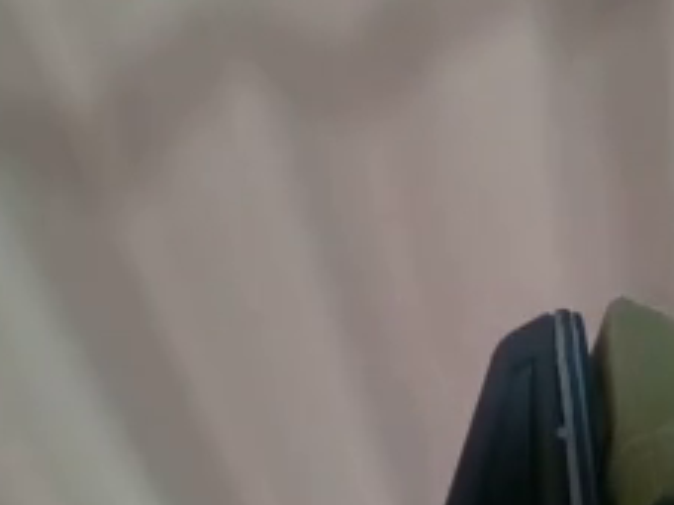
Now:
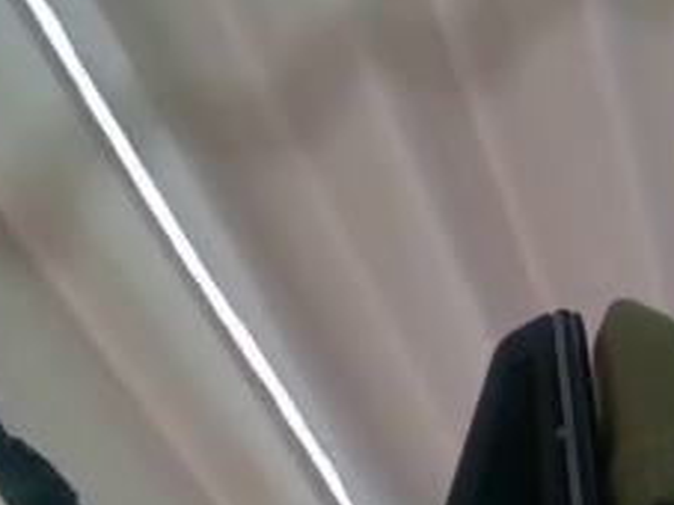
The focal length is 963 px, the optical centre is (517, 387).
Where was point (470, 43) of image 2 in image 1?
[103, 131]
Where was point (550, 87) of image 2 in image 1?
[210, 189]
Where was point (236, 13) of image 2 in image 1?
out of view
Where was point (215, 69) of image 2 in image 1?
out of view
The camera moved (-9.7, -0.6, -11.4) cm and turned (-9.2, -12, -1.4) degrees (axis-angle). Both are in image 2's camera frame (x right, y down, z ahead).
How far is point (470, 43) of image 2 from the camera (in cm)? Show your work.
Match in image 1: (103, 131)
Lens distortion: small
With the camera's turn undone = (103, 131) rotated by (9.2, 12, 1.4) degrees = (317, -29)
Shift in x = 317 − 470 = -153 px
Pixels from centre = 317 − 517 = -200 px
Depth = (focal length × move right − pixels from centre × move ahead) / shift = (963 × (-9.7) − (-200) × (-11.4)) / (-153) = (-9341.1 − 2280) / (-153) = -11621.1 / (-153) = 76.0 cm
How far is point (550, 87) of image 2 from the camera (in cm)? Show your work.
Match in image 1: (210, 189)
Lens distortion: small
With the camera's turn undone = (210, 189) rotated by (9.2, 12, 1.4) degrees = (419, 28)
Shift in x = 419 − 550 = -131 px
Pixels from centre = 419 − 517 = -98 px
Depth = (focal length × move right − pixels from centre × move ahead) / shift = (963 × (-9.7) − (-98) × (-11.4)) / (-131) = (-9341.1 − 1117.2) / (-131) = -10458.3 / (-131) = 79.8 cm
